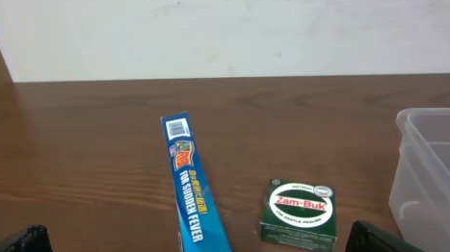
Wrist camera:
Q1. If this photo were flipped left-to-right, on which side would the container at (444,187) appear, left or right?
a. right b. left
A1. b.

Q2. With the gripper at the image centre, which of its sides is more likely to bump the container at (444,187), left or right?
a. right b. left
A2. a.

